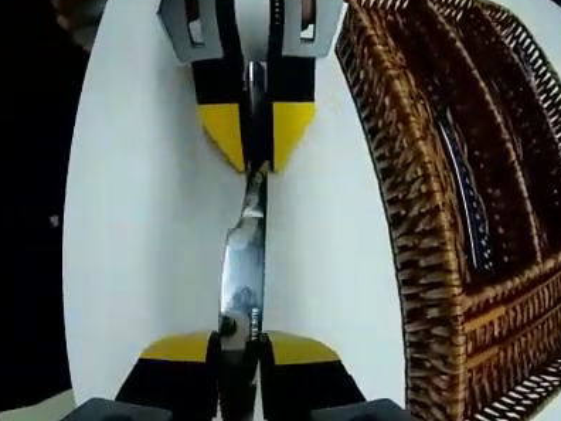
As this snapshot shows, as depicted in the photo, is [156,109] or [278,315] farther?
[156,109]

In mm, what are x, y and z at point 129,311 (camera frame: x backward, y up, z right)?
(-147, -58, -83)

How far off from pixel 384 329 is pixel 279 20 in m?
0.170

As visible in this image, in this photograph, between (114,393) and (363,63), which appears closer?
(114,393)

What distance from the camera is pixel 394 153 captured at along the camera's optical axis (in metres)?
0.163

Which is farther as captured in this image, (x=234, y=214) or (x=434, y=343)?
(x=234, y=214)

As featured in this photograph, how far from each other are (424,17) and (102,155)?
0.280m

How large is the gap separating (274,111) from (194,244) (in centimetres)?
8.4

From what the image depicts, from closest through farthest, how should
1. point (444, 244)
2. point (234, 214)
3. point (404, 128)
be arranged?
point (444, 244)
point (404, 128)
point (234, 214)

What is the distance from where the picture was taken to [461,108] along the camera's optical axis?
0.191m

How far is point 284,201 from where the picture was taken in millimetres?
175

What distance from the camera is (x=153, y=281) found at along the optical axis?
0.506 ft

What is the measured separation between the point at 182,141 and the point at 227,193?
0.047m

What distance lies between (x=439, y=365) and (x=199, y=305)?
13.4 centimetres

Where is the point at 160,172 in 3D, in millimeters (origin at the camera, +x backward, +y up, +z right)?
(-173, 24, -73)

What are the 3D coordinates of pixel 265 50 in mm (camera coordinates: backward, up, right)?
(-208, 123, -8)

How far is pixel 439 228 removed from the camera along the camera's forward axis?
130 millimetres

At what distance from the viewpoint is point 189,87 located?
0.192 metres

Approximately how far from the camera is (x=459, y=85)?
0.187 meters

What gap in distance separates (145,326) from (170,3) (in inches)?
6.48

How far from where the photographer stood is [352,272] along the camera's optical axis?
168mm

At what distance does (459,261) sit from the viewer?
0.562 ft

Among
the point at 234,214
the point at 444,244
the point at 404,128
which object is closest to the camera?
the point at 444,244
